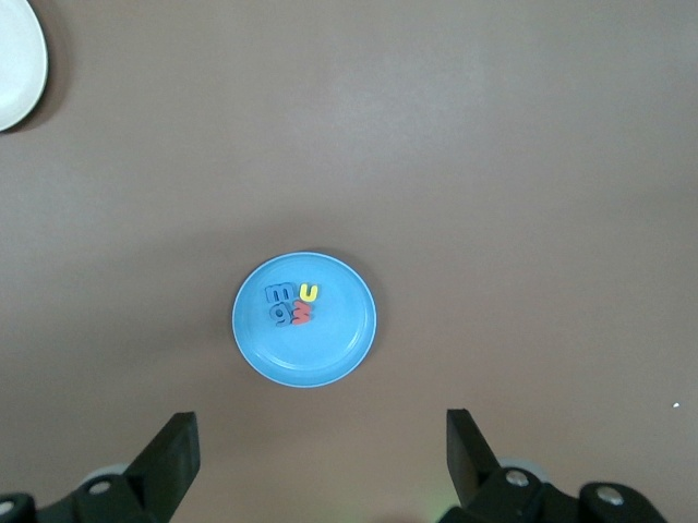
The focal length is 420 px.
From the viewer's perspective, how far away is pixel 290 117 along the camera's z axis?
0.542m

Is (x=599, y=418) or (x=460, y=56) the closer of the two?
(x=460, y=56)

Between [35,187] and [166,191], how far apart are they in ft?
0.552

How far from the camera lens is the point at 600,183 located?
582 millimetres

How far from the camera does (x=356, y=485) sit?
674mm

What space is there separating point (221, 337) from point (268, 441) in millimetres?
184

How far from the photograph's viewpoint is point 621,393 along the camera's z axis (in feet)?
2.169

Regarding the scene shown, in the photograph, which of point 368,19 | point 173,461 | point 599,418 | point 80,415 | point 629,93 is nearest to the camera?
point 173,461

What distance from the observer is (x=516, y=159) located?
568mm

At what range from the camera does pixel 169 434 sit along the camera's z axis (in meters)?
0.130

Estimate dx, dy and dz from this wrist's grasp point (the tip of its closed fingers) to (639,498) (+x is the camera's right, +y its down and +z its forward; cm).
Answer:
(7.6, -0.6, -6.9)

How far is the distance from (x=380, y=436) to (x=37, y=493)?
0.535 meters

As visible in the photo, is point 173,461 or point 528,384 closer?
point 173,461

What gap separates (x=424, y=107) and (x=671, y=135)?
34.4 centimetres

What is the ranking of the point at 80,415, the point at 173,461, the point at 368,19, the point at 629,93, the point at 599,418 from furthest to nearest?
the point at 599,418 > the point at 80,415 > the point at 629,93 > the point at 368,19 > the point at 173,461

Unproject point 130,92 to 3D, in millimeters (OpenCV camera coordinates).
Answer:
(-277, -215, 525)

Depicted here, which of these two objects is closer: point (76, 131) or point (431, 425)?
point (76, 131)

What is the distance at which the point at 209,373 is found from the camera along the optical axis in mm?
617

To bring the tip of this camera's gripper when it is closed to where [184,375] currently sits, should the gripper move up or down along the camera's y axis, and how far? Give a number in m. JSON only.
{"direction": "down", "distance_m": 0.105}

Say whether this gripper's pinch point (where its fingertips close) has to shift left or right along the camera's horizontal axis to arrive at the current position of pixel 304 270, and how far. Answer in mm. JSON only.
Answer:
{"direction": "left", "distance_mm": 53}

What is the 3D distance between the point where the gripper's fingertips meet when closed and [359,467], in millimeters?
569

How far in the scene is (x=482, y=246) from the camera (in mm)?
594

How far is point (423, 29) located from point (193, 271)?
437 mm

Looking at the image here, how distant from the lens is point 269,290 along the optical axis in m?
0.586

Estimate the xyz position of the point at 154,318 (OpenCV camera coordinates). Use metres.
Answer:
(-0.278, 0.078, 0.593)

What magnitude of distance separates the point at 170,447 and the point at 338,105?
0.491 metres

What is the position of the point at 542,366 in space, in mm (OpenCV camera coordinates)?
(293, 158, 642)
